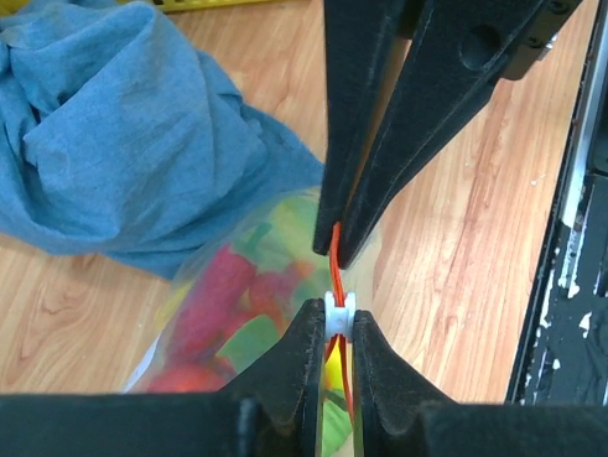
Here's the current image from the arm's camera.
[INFO] the spot at (557,200) camera distance: 40.0 centimetres.
[INFO] the spot at (450,211) camera distance: 40.3 centimetres.
[INFO] the spot at (317,238) camera distance: 14.7 centimetres.
[INFO] the spot at (261,145) camera distance: 39.5 centimetres.
